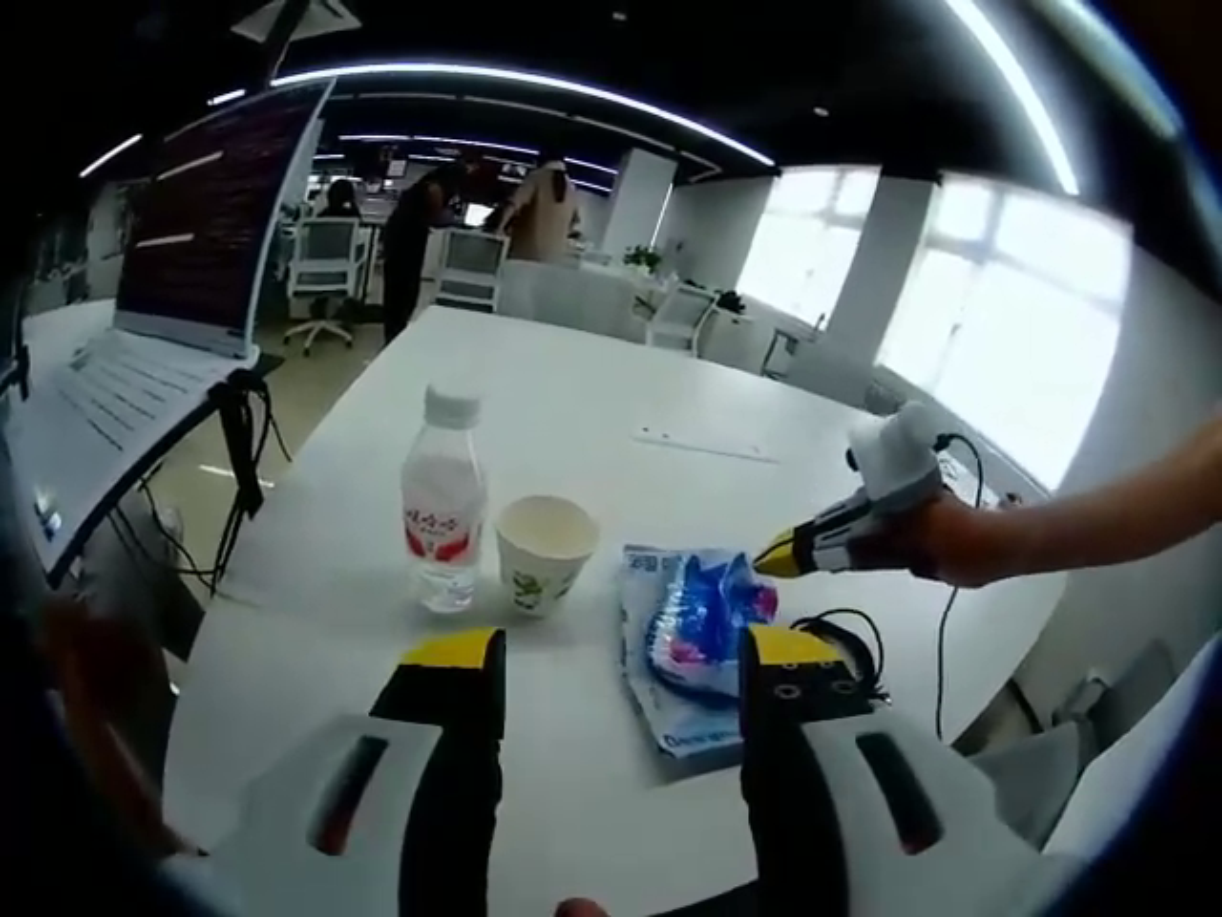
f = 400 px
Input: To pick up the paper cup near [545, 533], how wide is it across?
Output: 6.7 cm
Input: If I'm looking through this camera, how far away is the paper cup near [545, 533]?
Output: 29.8 cm
